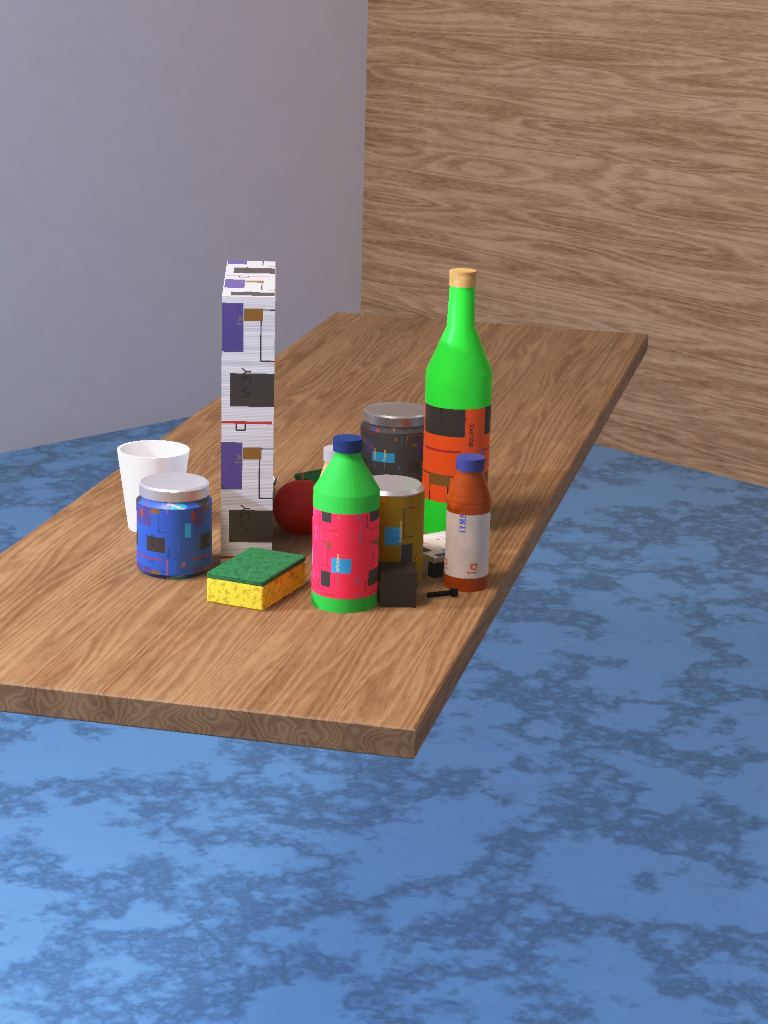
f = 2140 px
Q1. What is the distance between the camera and the surface at (444, 398) (m)? Leave out the unit.
A1. 2.40

Q2. Depth to the surface at (471, 507), please. Report lengths in m. Leave out the unit.
A2. 2.22

Q3. What is the distance between the camera and the box at pixel (247, 406) (m)? Leave out the unit.
A3. 2.27

Q4. camera to the cube at pixel (397, 584) distance pls
Report lengths in m. Leave out the unit.
A4. 2.19

Q5. What is the depth value of the jar at pixel (174, 525) (m)? Leave out the unit.
A5. 2.24

Q6. How distant is the cube at pixel (397, 584) from the jar at pixel (174, 525) (m)? Leave out the unit.
A6. 0.25

Q7. Tell me whether the sponge at pixel (255, 578) is closer to the camera than the surface at (200, 767). (Y/N)
A7. Y.

Q8. Let me know the depth of the surface at (315, 511). Report lengths in m. Leave out the unit.
A8. 2.16

